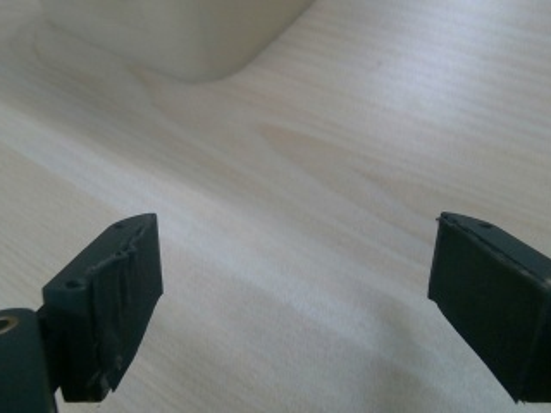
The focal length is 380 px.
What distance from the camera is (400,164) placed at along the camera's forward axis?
155mm

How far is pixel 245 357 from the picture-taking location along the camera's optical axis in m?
0.117

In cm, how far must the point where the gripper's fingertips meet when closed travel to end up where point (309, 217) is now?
3.1

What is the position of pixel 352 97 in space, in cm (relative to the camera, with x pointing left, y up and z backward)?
(-3.5, 5.1, -17.5)

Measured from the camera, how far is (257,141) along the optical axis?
0.163 meters

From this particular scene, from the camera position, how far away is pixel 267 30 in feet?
0.619

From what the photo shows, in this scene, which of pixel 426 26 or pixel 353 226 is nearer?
pixel 353 226

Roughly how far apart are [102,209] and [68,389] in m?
0.094

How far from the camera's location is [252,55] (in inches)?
7.39

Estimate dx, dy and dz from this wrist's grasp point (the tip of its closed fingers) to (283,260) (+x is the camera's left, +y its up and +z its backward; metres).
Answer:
(0.002, -0.013, -0.021)

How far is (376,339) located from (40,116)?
0.178 m

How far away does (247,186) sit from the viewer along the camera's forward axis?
150mm

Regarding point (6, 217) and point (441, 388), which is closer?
point (441, 388)

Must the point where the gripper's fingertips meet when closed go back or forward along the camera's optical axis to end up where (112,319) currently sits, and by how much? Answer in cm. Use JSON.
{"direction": "back", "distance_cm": 4.4}

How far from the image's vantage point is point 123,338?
7.3 cm

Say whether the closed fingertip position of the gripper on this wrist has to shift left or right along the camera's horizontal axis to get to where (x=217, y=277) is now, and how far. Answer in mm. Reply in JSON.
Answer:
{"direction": "left", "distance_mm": 25}

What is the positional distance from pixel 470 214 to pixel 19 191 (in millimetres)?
181

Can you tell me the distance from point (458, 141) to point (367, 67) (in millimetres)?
58

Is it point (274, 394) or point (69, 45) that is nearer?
point (274, 394)

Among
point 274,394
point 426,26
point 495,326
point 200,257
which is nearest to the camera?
point 495,326

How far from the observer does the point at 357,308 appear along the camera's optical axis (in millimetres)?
124

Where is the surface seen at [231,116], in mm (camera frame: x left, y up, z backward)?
(20, 41, -171)

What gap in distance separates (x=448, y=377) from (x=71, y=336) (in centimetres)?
10.5

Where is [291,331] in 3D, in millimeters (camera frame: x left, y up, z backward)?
(-5, -40, -121)

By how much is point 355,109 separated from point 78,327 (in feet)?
0.476

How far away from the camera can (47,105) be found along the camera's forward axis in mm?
179

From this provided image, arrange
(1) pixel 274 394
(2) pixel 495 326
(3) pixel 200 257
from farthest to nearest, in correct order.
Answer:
(3) pixel 200 257 > (1) pixel 274 394 > (2) pixel 495 326
